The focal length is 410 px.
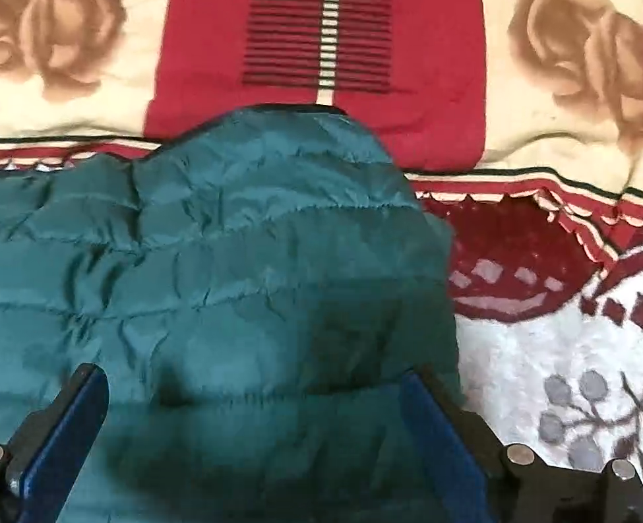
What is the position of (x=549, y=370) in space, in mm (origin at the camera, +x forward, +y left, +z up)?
(230, -152, -69)

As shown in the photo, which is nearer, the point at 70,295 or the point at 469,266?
the point at 70,295

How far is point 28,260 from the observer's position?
0.544ft

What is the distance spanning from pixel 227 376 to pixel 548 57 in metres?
0.356

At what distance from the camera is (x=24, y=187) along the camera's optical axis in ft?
0.704

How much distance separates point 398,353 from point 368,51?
0.246 metres

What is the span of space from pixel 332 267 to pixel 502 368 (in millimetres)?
134

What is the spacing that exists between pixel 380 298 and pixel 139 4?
31.5cm

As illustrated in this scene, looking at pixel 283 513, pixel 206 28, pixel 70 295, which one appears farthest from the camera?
pixel 206 28

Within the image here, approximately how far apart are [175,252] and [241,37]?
0.206 meters

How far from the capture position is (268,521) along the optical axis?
0.417 ft

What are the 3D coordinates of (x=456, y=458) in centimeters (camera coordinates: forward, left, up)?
(8.0, -3.1, -4.3)

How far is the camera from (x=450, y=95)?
30.6 cm

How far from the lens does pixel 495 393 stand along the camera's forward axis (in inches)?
8.52

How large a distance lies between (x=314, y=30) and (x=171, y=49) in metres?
0.121

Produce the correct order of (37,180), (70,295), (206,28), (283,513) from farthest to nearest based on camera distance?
1. (206,28)
2. (37,180)
3. (70,295)
4. (283,513)

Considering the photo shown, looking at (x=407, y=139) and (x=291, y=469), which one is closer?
(x=291, y=469)

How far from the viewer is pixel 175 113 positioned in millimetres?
302

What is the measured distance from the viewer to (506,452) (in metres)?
0.074

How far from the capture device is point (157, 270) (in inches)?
7.10

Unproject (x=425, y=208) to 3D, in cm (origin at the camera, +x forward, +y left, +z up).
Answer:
(33.8, -9.0, 4.4)

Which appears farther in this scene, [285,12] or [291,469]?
[285,12]

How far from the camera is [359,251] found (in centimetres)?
18.9
